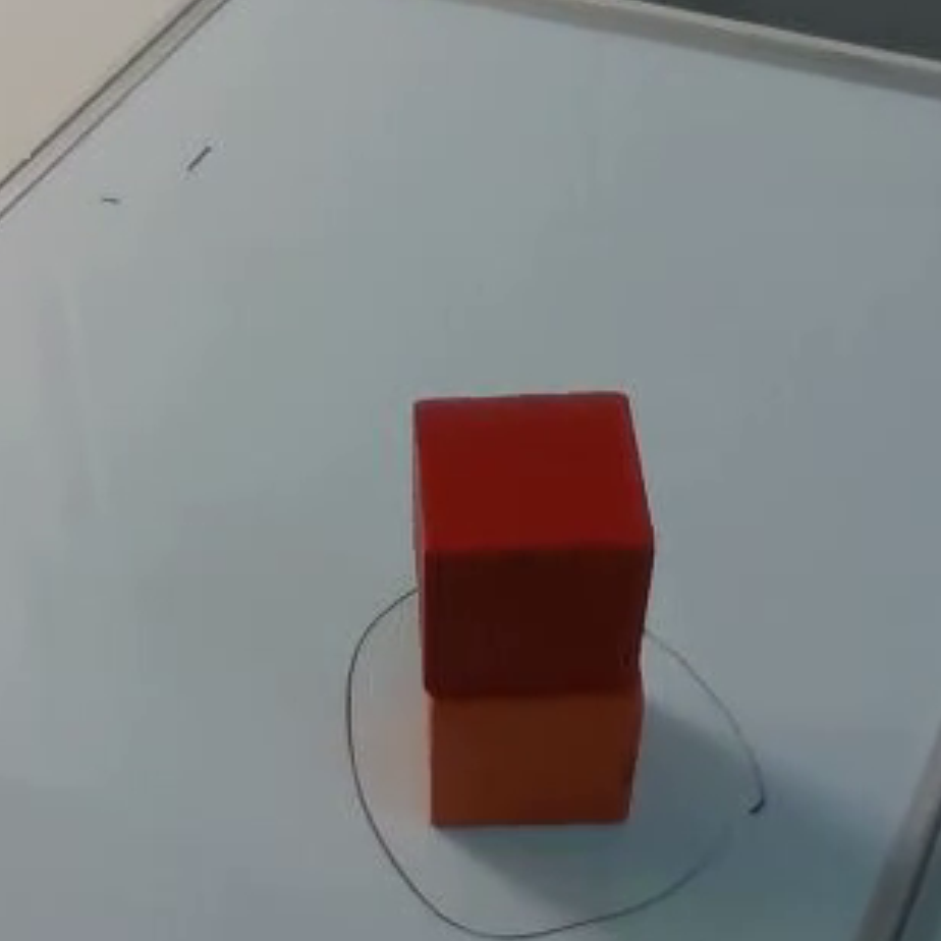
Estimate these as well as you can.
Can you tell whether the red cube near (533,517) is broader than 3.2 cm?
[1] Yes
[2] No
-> [1] Yes
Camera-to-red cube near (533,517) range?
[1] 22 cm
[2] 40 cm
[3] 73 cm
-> [2] 40 cm
